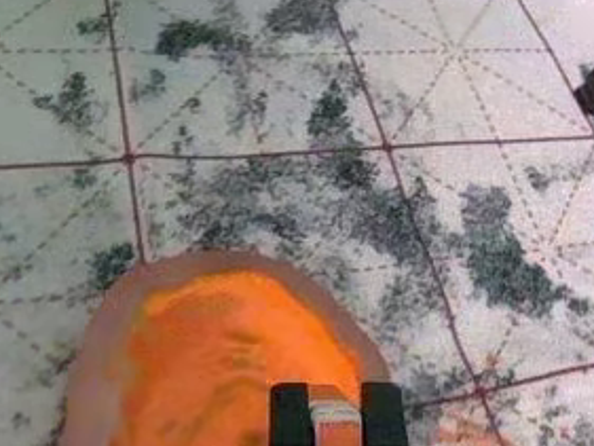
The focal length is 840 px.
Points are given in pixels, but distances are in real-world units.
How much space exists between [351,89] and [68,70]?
11.0 centimetres

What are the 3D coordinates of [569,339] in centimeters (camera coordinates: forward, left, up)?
(28.5, -9.2, -3.9)

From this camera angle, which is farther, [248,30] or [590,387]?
[248,30]

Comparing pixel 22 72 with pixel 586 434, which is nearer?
pixel 586 434

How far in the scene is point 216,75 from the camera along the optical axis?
1.044 ft

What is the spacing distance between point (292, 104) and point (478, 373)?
0.120 metres

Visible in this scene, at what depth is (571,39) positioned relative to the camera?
14.95 inches

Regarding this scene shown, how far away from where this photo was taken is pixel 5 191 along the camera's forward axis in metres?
0.269

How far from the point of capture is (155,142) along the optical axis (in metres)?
0.293

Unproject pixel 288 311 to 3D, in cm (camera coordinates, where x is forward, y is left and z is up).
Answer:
(25.1, 0.2, -2.6)

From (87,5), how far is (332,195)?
12.3 centimetres

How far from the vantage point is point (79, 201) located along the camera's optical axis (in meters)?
0.274

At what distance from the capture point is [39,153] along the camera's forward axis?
28.0 cm

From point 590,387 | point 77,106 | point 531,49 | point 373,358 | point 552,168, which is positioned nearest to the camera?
point 373,358

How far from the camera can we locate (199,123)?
11.91 inches

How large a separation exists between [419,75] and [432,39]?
0.024 metres

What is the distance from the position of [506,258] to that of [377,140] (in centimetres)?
6.5

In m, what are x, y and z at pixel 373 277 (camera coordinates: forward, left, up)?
(0.283, -0.026, -0.018)

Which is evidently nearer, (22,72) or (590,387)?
(590,387)

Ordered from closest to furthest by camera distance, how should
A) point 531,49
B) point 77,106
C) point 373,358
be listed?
point 373,358 < point 77,106 < point 531,49

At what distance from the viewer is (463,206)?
309 mm

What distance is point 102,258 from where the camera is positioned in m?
0.265

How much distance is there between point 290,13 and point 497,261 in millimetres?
135
